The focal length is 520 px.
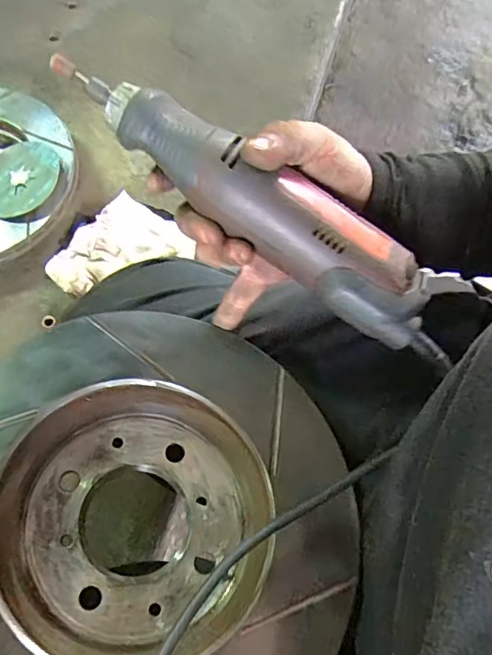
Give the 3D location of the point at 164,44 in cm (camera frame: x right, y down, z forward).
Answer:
(-12.1, -41.4, 76.9)

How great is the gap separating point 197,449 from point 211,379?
53 millimetres

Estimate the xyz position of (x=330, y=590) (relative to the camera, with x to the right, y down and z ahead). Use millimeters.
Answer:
(45, 145, 283)

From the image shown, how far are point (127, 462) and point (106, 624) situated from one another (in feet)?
0.310

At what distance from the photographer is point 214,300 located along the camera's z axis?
14.74 inches

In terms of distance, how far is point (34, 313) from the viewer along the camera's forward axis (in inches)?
23.52

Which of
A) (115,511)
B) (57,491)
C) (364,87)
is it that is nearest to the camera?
(57,491)

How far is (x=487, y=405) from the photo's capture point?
198mm

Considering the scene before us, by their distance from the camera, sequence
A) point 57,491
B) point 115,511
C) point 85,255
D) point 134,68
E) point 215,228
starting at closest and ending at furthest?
1. point 215,228
2. point 57,491
3. point 115,511
4. point 85,255
5. point 134,68

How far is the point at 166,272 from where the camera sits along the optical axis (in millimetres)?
404

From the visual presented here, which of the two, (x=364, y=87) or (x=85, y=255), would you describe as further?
(x=364, y=87)

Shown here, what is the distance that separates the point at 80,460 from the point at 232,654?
14.6 cm

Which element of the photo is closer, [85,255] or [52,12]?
[85,255]

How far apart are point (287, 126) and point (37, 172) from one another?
0.447 m

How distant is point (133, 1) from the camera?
776 millimetres

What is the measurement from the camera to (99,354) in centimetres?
32.3

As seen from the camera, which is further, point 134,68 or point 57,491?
point 134,68

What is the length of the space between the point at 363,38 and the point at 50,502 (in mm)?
1097

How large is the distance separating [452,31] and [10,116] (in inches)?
35.06

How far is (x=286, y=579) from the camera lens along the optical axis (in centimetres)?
28.4

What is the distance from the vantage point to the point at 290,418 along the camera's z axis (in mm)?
321

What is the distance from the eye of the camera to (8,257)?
0.591 m

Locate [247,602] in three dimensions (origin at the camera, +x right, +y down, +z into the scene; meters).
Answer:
(0.000, 0.150, 0.277)
